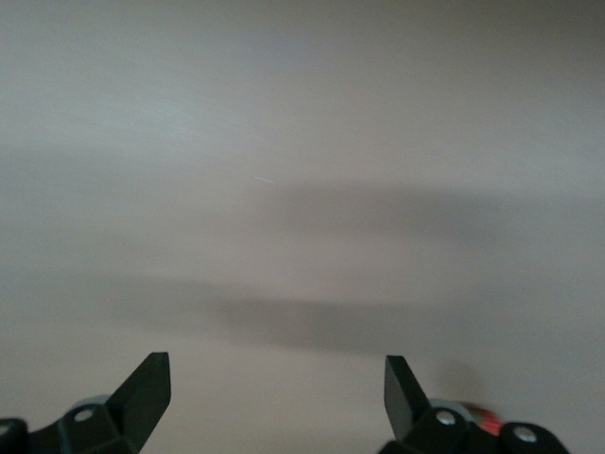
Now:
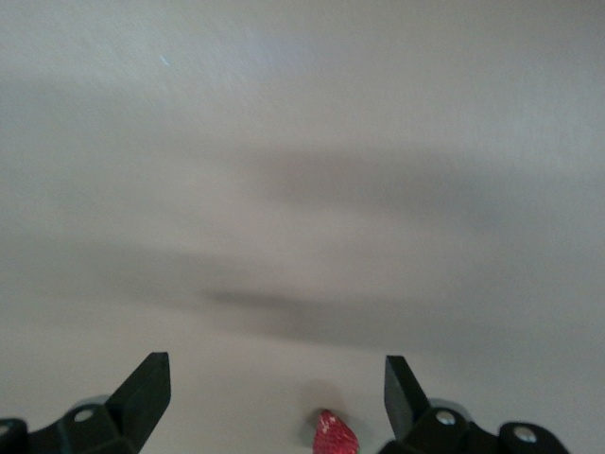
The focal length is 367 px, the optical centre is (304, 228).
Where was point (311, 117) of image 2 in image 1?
[387, 213]
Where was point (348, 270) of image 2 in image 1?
[425, 338]
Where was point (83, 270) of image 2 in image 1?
[191, 355]
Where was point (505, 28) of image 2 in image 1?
[542, 131]
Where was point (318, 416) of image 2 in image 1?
out of view
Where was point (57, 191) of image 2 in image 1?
[172, 288]
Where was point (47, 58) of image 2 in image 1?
[170, 183]
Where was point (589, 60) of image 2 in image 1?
out of view
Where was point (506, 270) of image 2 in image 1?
[566, 329]
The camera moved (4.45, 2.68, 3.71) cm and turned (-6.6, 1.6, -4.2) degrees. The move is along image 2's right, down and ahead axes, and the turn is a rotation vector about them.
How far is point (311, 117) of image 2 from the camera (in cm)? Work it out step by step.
Same point in image 1: (387, 213)
Lens distortion: small
Corrected for the turn = (387, 213) rotated by (6.6, -1.6, 4.2) degrees = (380, 176)
Shift in x = 380 − 311 = 69 px
Pixels from centre = 380 − 304 = 76 px
Depth = (focal length × move right − pixels from centre × move ahead) / shift = (367 × 4.45 − 76 × 3.71) / 69 = (1633.15 − 281.96) / 69 = 1351.19 / 69 = 19.6 cm
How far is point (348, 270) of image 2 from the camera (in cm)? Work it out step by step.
Same point in image 1: (425, 338)
Lens distortion: small
Corrected for the turn = (425, 338) rotated by (6.6, -1.6, 4.2) degrees = (404, 300)
Shift in x = 404 − 348 = 56 px
Pixels from centre = 404 − 304 = 100 px
Depth = (focal length × move right − pixels from centre × move ahead) / shift = (367 × 4.45 − 100 × 3.71) / 56 = (1633.15 − 371) / 56 = 1262.15 / 56 = 22.5 cm
